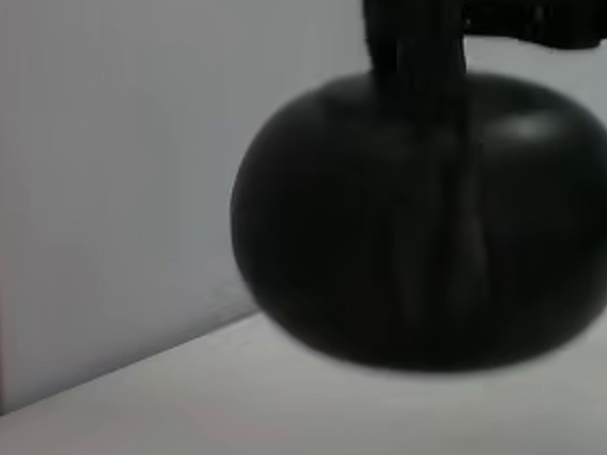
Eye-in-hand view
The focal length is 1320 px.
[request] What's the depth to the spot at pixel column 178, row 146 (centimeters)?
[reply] In camera coordinates, the spot at pixel column 178, row 146 has a depth of 74.0cm.
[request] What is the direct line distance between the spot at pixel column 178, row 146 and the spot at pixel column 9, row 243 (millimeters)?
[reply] The spot at pixel column 178, row 146 and the spot at pixel column 9, row 243 sit about 137mm from each other.
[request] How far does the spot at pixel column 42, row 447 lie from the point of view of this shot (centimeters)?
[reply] From where the picture was taken, the spot at pixel column 42, row 447 is about 59.1cm away.
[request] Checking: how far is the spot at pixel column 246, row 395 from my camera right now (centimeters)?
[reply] The spot at pixel column 246, row 395 appears at a camera distance of 65.1cm.
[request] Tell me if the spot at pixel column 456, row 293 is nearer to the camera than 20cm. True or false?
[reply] False
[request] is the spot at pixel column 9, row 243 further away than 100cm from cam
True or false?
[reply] False
